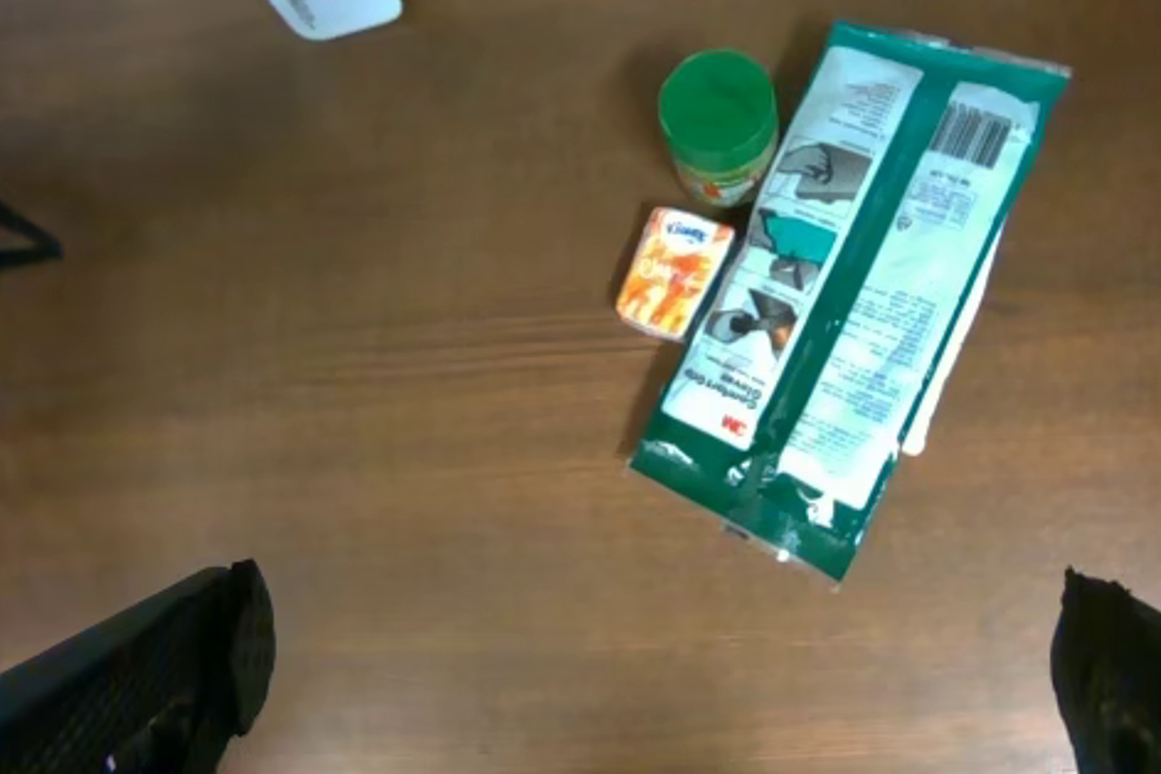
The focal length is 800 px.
Prompt: Which is more compact in actual size, the green packet or the small orange tissue pack?
Response: the small orange tissue pack

Prompt: With the wrist camera held in place, toward which side should the green packet be moved to centre it horizontally in the image?
Response: left

Prompt: Which horizontal direction does the green packet take toward the small orange tissue pack in this image, right or left?
Response: left

Prompt: Compared to the green packet, is the green-lidded jar more to the left or to the right in this photo?
Response: left

Prompt: To be placed on the small orange tissue pack, does the green-lidded jar have to go down or up in the frame?
Response: down

Prompt: Suppose the fingers open to 0.04 m. Is the green-lidded jar narrow enough to slip between them?
Response: no

